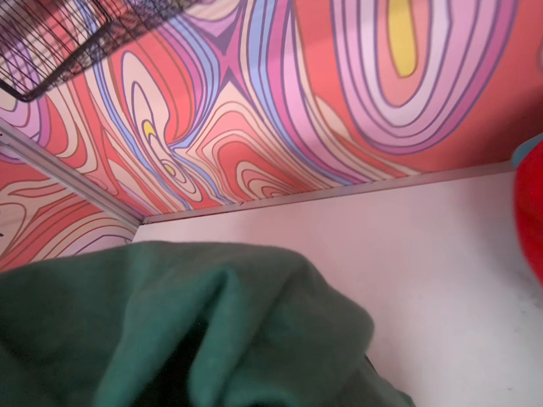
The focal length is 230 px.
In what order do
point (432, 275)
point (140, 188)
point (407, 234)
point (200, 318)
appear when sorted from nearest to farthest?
point (200, 318), point (432, 275), point (407, 234), point (140, 188)

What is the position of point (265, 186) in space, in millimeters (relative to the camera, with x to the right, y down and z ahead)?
(-17, -38, 542)

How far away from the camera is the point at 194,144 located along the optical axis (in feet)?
1.568

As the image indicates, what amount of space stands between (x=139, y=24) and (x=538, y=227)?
1.713ft

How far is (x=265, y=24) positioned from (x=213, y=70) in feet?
0.337

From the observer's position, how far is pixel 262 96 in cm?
37.9

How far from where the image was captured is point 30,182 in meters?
0.528

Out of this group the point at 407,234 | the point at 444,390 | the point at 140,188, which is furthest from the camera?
the point at 140,188

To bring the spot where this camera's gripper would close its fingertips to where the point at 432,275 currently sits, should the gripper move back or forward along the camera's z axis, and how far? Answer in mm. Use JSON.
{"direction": "forward", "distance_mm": 236}

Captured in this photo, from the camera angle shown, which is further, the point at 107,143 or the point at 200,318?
the point at 107,143

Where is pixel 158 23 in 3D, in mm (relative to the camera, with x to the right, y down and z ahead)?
(-157, -235, 315)

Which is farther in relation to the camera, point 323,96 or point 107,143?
point 107,143

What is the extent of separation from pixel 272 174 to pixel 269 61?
0.723ft

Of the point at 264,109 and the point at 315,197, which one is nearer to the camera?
the point at 264,109

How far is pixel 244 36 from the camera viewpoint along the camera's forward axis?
0.316 metres

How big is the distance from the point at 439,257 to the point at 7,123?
0.862 m

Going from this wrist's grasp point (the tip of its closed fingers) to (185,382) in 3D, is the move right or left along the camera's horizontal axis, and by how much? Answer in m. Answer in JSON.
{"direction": "left", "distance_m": 0.023}

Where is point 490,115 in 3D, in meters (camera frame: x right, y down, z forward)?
(0.328, -0.123, 0.348)

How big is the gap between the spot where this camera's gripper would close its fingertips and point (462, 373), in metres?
0.313

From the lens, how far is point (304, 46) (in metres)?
0.316

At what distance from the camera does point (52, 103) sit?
43.8 centimetres

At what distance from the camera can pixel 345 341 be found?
0.260ft

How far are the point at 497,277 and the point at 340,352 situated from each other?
0.354 meters

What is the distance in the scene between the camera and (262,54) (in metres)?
0.331

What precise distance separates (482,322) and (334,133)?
1.049 ft

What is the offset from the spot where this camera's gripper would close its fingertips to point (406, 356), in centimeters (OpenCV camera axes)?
(17.5, 13.4, 20.1)

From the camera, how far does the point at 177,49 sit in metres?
0.340
